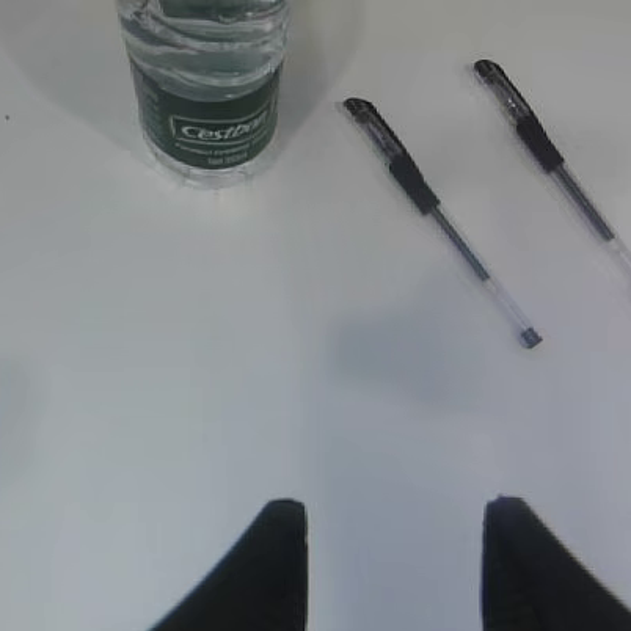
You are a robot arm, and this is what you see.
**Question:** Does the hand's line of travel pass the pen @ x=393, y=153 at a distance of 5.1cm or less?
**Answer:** Yep

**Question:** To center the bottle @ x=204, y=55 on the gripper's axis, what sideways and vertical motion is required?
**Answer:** 6.5cm to the left, 7.2cm up

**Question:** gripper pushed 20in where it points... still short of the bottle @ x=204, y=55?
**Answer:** Nope

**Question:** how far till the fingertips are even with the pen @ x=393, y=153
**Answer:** About 28.5cm

